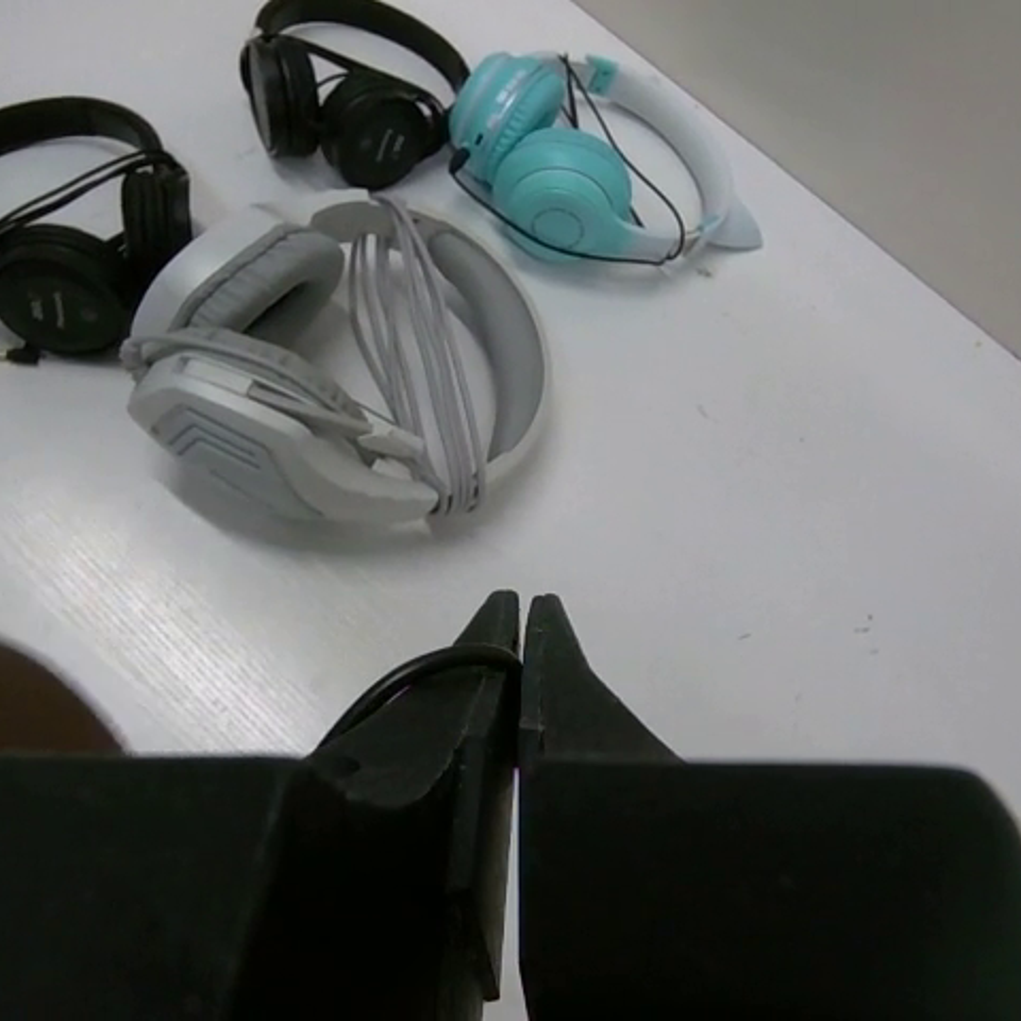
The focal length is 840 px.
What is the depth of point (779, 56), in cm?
61.3
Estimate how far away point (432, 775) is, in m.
0.071
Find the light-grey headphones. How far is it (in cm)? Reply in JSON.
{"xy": [237, 405], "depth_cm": 36.5}
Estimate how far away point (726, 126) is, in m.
0.674
